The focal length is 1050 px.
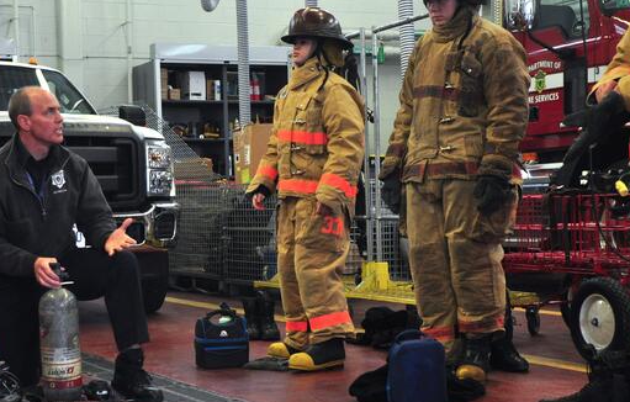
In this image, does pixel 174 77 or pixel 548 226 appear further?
pixel 174 77

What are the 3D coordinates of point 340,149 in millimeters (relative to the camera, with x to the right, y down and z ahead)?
(137, -271, 5570)

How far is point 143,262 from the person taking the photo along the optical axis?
748 cm

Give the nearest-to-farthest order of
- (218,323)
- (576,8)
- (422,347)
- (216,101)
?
1. (422,347)
2. (218,323)
3. (576,8)
4. (216,101)

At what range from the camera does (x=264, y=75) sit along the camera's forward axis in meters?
16.4

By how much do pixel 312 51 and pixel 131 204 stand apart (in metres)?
2.24

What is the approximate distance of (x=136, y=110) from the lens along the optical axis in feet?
26.7

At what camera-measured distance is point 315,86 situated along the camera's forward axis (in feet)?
18.9

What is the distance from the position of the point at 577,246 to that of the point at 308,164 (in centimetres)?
167

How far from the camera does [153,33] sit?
1633cm

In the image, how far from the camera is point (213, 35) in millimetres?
16703

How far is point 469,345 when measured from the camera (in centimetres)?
513

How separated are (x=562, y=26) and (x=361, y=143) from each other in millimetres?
3725

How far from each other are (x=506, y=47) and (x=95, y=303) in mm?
5255

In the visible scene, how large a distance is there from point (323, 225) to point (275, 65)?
35.8 feet

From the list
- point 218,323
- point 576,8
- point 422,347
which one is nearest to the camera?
point 422,347

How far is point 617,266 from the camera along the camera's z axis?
5.80 m

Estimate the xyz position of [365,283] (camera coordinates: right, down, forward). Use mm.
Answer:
(353, 572, 7349)

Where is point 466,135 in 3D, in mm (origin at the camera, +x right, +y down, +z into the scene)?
(726, -316, 5051)

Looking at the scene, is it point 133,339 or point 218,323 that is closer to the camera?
point 133,339

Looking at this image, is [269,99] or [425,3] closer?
[425,3]

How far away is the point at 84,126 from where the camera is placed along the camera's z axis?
723 cm

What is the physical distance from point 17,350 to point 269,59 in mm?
11536
